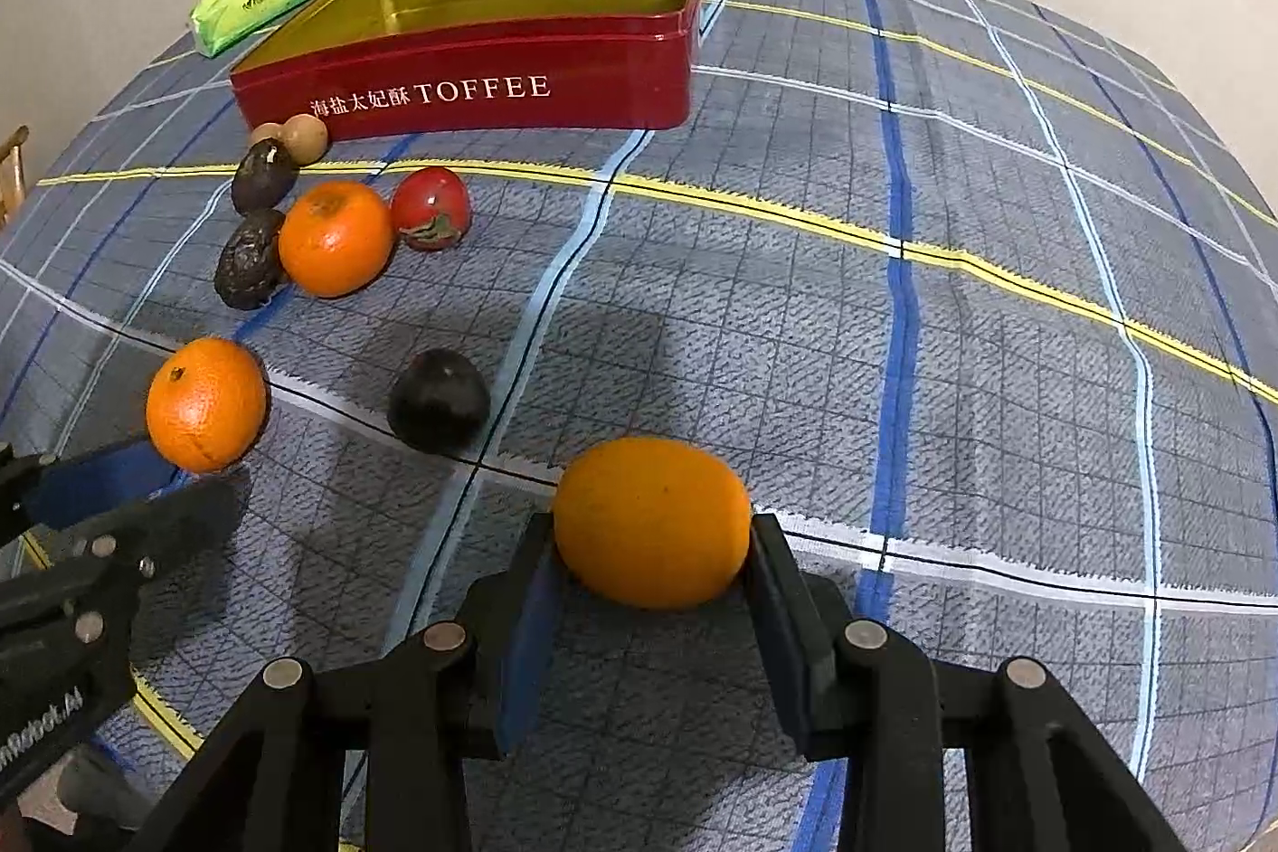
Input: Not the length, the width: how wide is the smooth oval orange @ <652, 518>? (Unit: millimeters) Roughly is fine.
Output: 38 millimeters
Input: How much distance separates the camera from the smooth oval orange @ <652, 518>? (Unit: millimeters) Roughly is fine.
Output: 102 millimeters
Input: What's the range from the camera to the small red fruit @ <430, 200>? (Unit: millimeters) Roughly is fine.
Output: 161 millimeters
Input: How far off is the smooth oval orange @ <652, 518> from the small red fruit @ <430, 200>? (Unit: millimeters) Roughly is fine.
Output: 125 millimeters
